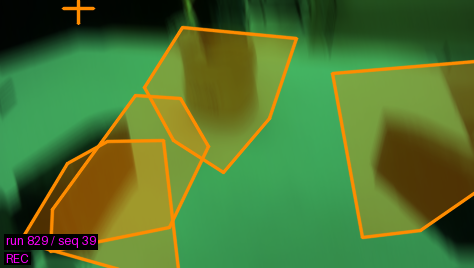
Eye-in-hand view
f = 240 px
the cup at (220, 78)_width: 7 centimetres.
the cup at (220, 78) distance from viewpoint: 24 centimetres.
